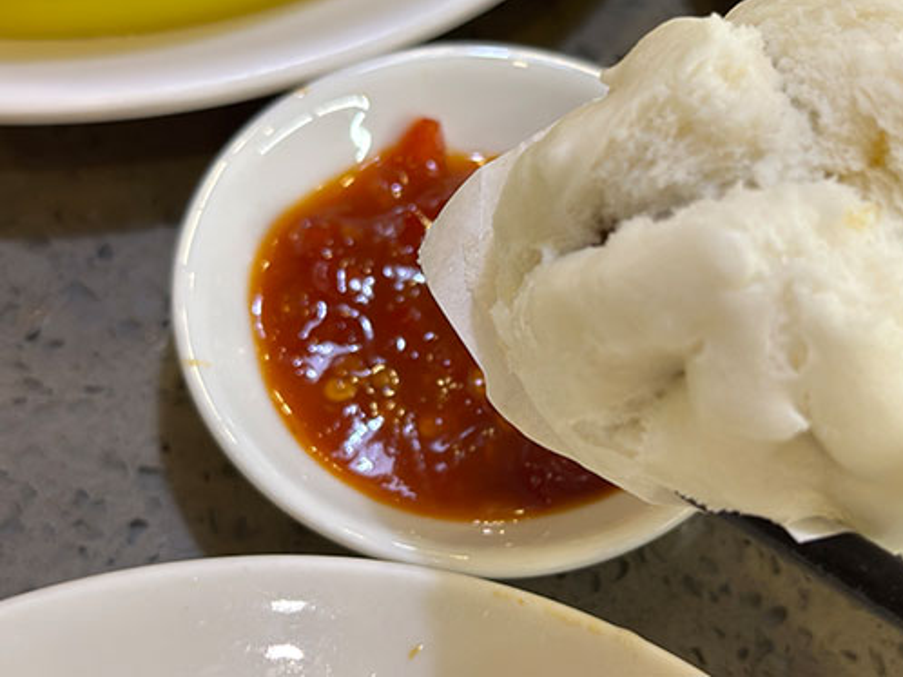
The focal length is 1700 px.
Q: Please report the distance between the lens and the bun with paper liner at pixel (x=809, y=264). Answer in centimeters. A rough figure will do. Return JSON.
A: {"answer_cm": 19}
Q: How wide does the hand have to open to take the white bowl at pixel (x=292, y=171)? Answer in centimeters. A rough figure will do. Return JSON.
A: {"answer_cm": 8}
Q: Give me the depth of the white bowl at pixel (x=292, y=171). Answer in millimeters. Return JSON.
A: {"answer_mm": 276}
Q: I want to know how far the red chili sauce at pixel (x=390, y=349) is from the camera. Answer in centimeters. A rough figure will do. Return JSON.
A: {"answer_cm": 27}
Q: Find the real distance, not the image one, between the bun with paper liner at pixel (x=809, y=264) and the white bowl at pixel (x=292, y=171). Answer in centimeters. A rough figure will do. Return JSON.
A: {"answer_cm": 11}
